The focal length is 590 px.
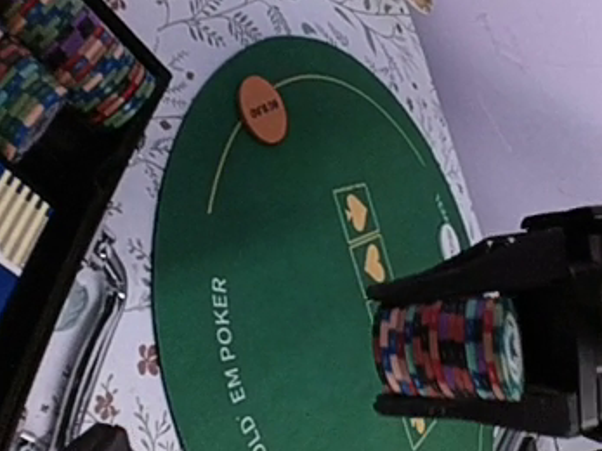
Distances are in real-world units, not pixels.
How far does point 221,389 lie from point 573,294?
0.193m

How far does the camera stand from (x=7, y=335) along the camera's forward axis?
0.199 meters

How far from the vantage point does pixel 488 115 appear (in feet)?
2.447

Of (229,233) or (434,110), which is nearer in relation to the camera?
(229,233)

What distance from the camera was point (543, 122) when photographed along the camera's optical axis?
0.707 meters

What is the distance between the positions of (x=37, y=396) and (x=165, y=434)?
0.240ft

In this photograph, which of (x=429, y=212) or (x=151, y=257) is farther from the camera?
(x=429, y=212)

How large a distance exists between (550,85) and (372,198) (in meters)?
0.351

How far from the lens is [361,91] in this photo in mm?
537

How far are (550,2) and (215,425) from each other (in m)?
0.646

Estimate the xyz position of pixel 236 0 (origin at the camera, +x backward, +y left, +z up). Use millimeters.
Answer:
(-411, 50, 163)

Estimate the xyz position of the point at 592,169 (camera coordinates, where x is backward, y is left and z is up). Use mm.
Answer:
(-685, -369, 67)

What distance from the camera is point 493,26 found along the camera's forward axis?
2.353 feet

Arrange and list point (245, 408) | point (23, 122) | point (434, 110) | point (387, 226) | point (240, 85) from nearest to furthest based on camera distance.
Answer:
point (23, 122), point (245, 408), point (240, 85), point (387, 226), point (434, 110)

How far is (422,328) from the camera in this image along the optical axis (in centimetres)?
21.4

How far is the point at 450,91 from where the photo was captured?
76.7 cm

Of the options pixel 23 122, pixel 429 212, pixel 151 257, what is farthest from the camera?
pixel 429 212

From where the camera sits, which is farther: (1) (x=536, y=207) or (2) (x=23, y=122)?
(1) (x=536, y=207)

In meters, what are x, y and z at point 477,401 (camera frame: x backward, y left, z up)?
(-0.215, -0.066, -0.069)

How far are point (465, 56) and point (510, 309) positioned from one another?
617mm

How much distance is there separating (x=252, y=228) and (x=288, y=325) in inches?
2.59

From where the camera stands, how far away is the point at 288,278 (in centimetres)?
38.8

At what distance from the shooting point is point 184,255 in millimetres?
319
